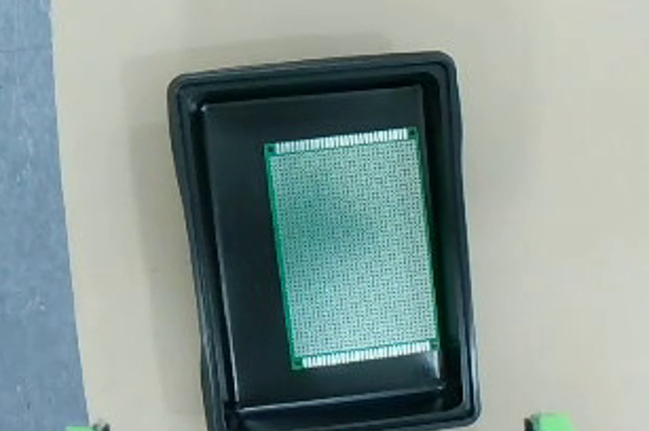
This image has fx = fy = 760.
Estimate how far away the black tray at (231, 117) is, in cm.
37.0
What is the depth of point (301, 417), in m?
0.387
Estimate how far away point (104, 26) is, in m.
0.379
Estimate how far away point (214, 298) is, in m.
0.369
